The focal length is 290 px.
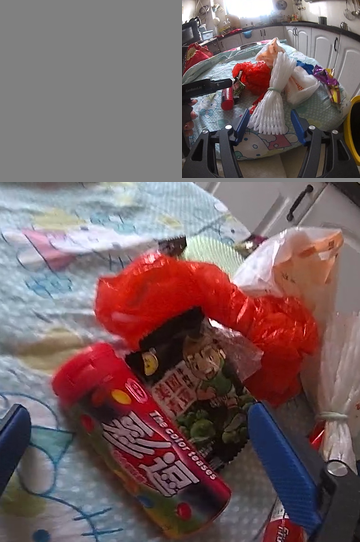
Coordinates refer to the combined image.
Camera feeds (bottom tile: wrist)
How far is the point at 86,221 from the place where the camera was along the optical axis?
21.9 cm

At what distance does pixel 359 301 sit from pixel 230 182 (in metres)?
0.545

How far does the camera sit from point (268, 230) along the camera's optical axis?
801 millimetres

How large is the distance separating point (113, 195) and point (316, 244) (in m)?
0.207

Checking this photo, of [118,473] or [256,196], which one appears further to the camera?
[256,196]

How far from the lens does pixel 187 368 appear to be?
14.4cm

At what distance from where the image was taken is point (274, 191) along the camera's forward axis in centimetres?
73.4

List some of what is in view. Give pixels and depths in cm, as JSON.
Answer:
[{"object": "dark green snack packet", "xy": [198, 396], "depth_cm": 14.6}, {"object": "red candy tube", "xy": [142, 441], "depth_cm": 11.3}, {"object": "crumpled red plastic bag", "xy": [208, 315], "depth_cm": 14.7}]

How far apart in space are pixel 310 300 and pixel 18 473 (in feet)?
0.621

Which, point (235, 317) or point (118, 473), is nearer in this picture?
point (118, 473)

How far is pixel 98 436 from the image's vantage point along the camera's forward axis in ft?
0.381

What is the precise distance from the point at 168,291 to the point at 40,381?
76mm

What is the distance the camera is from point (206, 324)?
144 millimetres

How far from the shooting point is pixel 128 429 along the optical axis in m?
0.114

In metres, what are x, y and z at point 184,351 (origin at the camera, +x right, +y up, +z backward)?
(0.002, 0.005, -0.144)

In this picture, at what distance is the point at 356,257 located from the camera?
0.646 metres

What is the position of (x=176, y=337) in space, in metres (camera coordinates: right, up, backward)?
(-0.001, 0.012, -0.144)

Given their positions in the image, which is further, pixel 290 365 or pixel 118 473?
pixel 290 365
